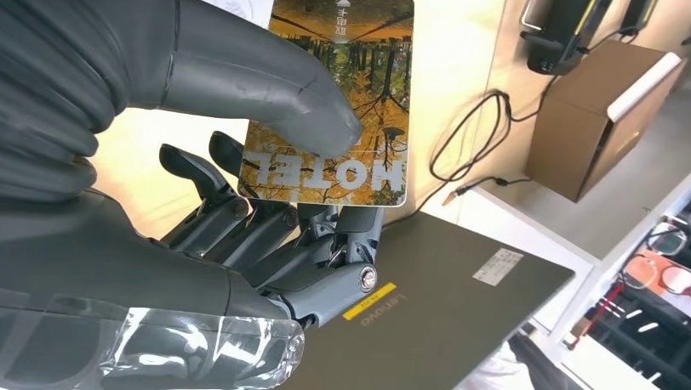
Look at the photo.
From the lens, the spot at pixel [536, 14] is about 51.9 cm away.
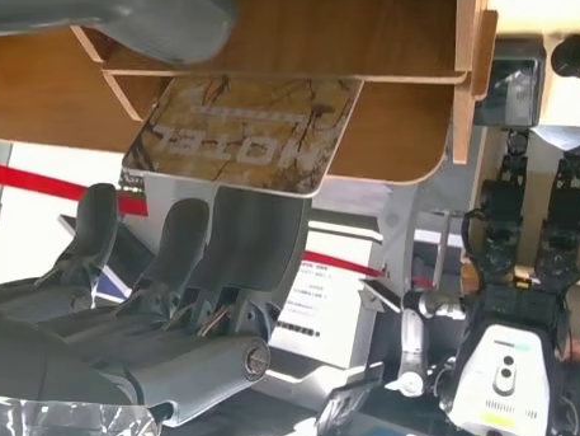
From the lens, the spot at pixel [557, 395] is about 182.1 cm away.
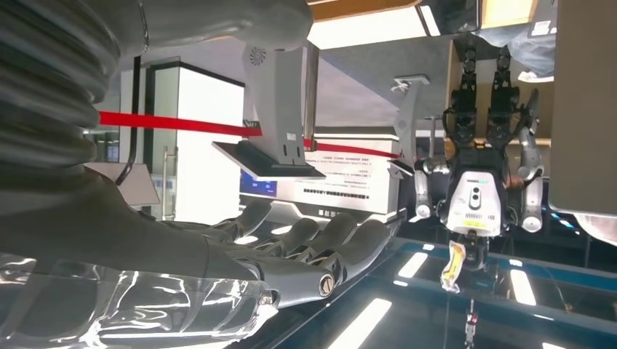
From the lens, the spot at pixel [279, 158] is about 130.4 cm away.
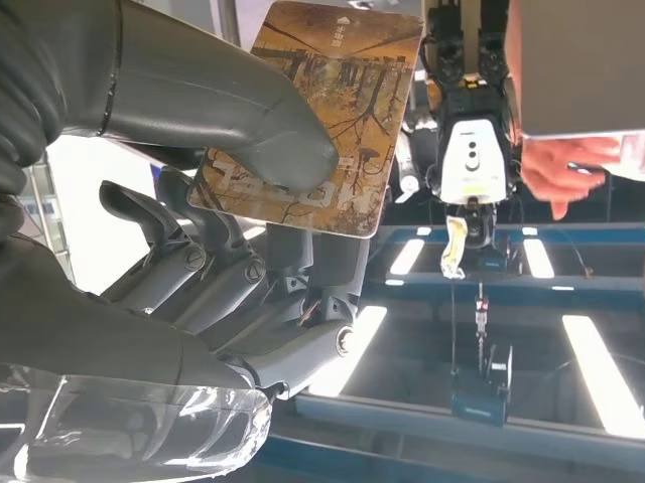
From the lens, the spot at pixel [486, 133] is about 184.7 cm away.
